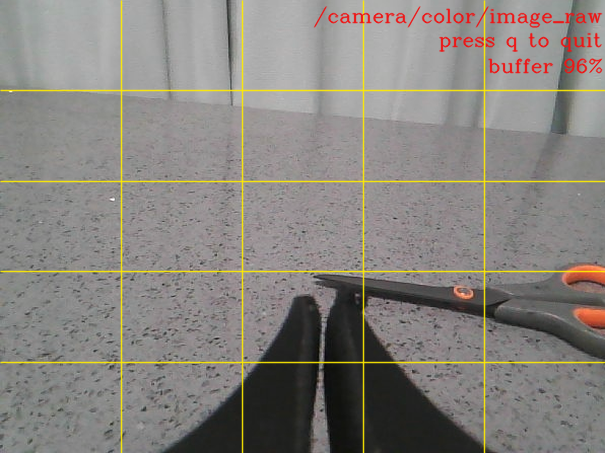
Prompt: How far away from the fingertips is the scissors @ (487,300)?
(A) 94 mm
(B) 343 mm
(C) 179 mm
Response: (C)

